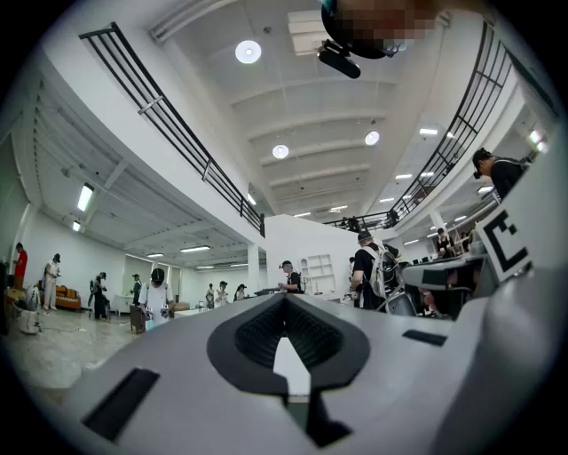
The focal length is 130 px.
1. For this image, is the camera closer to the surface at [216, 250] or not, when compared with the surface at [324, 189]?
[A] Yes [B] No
A
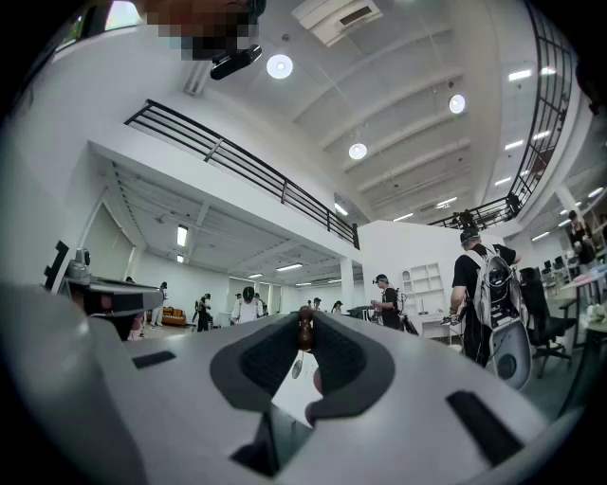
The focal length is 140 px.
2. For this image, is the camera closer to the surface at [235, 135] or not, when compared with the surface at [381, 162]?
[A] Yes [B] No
A
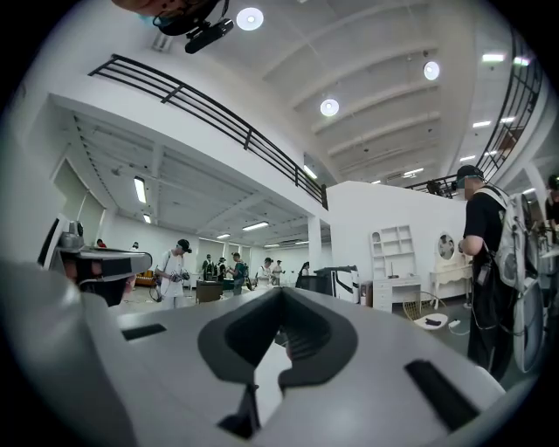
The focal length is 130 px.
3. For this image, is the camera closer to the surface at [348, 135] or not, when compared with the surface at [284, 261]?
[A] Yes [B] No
A
